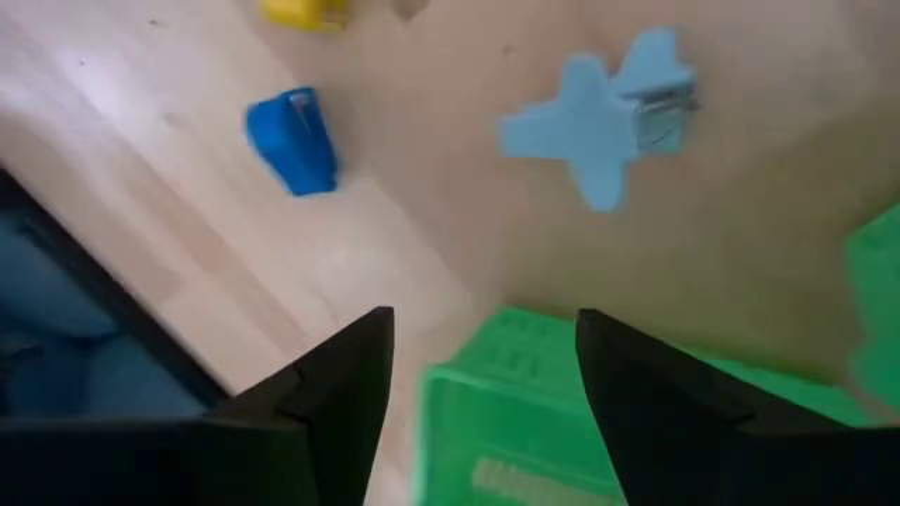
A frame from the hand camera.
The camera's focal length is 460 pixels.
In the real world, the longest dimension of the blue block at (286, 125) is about 3.6 centimetres.
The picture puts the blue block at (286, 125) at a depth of 15.5 centimetres.
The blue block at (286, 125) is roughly 2.5 centimetres across.
